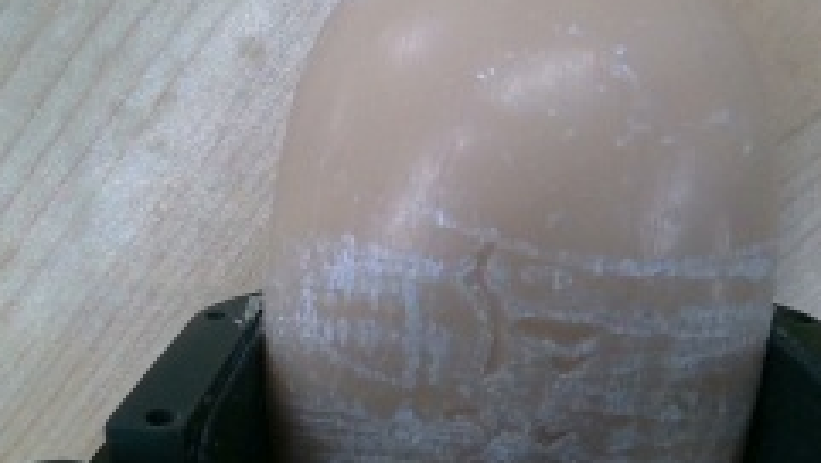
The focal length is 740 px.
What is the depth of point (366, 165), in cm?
6.4
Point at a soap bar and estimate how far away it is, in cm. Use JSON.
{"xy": [519, 301], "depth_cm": 6.3}
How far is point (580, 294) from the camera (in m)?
0.063
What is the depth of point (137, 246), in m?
0.102
